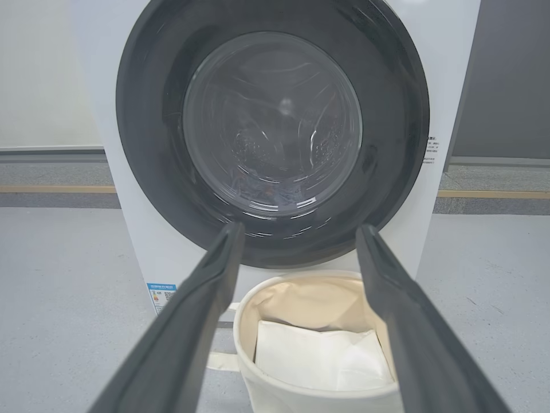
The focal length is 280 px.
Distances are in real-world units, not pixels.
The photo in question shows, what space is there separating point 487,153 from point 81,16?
154.5 cm

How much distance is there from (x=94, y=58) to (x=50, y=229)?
114.7 centimetres

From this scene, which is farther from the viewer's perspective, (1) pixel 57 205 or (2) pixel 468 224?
(1) pixel 57 205

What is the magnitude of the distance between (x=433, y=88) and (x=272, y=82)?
0.26 metres

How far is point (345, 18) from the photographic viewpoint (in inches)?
14.08

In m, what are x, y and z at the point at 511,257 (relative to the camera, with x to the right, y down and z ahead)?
(0.838, 0.185, 0.901)

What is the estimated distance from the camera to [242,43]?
0.44m

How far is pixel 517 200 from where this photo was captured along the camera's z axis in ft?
3.69

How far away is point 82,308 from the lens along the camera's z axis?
87.2 cm

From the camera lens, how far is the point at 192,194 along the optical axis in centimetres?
53.1

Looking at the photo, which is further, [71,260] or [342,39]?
[71,260]

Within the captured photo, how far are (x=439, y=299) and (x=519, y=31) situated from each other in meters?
1.12

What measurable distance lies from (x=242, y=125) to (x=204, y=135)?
72mm

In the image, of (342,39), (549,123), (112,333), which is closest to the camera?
(342,39)

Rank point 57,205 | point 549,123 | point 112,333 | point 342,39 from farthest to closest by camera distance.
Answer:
point 57,205, point 549,123, point 112,333, point 342,39

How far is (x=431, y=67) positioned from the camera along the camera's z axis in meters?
0.40

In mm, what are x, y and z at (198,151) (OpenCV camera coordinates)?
(-140, -102, 548)

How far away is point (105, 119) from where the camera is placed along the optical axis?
508mm

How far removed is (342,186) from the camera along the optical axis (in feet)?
1.69

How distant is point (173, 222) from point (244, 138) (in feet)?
0.66

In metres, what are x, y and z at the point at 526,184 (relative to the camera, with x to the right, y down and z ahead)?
(1.159, -0.100, 1.154)

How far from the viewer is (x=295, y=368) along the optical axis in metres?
0.54
